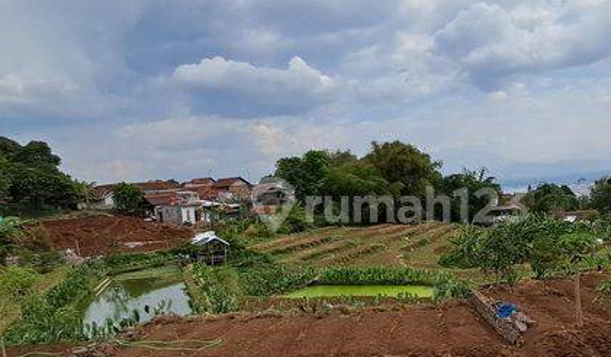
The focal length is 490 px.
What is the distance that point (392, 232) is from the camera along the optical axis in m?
37.5

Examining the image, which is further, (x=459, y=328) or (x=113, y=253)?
(x=113, y=253)

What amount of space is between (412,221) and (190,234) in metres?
20.1

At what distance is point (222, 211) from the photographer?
5452 centimetres

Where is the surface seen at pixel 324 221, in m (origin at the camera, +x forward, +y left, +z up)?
(46.42, -1.99, -4.11)

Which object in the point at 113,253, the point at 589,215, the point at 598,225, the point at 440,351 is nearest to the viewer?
the point at 440,351

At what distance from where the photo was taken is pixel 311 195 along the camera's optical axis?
175 feet

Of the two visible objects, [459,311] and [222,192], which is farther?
[222,192]

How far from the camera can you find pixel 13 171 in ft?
176

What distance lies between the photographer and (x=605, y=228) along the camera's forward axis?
752 inches

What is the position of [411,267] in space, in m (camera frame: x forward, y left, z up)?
(22.11, -4.98, -4.17)

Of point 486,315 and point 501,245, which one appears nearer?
point 486,315

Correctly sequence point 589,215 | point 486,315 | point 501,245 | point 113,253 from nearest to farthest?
1. point 486,315
2. point 501,245
3. point 113,253
4. point 589,215

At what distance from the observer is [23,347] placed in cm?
1325

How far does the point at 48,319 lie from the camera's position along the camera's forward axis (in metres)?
16.0

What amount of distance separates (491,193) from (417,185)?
338 inches

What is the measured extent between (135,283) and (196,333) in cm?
1321

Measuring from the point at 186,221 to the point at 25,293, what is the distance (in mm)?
40281

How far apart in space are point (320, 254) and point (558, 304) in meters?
17.3

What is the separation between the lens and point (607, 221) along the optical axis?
2051 centimetres

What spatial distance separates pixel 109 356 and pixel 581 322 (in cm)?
1079

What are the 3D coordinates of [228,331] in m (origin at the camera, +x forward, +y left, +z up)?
(13.06, 1.92, -4.01)

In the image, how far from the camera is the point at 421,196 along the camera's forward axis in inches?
2026
